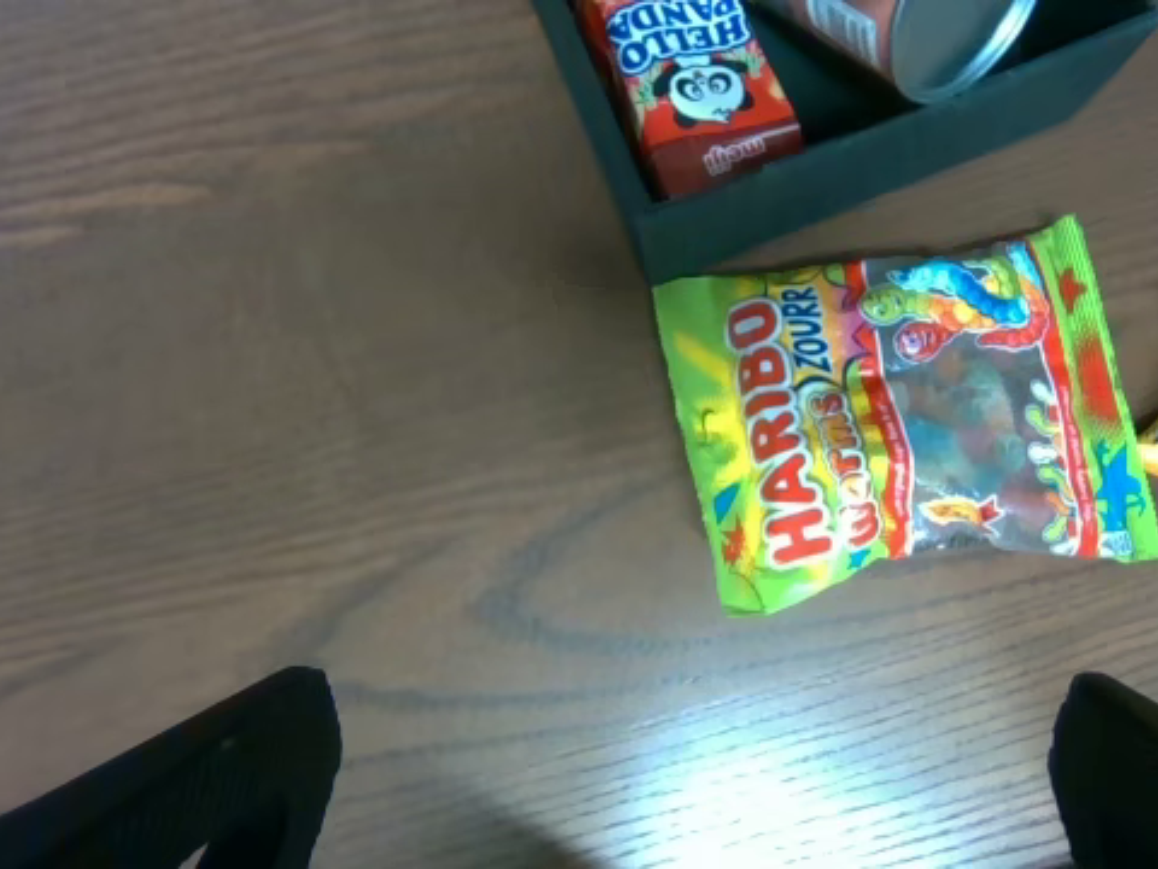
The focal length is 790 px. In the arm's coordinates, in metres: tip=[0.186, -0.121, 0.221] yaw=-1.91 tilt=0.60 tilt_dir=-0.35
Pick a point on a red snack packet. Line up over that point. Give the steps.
Red snack packet: at (712, 121)
Going straight down, the gripper lands at: (684, 596)
Gap right in the picture: about 0.009 m
Gap up in the picture: about 0.177 m
Picture right, in the arm's axes = (cos(yaw), sin(yaw)) = (cos(-1.91), sin(-1.91)) = (-0.333, -0.943)
Picture up, in the arm's axes = (-sin(yaw), cos(yaw)) = (0.943, -0.333)
Move = gap right * picture right + gap up * picture up = 0.009 * (-0.333, -0.943) + 0.177 * (0.943, -0.333) = (0.164, -0.067) m
Goal = tip + move = (0.186, -0.121) + (0.164, -0.067) = (0.350, -0.188) m
Distance to move = sqrt(0.164^2 + (-0.067)^2) = 0.177 m
Lined up already (within 0.02 m)? 0.177 >= 0.02, so no
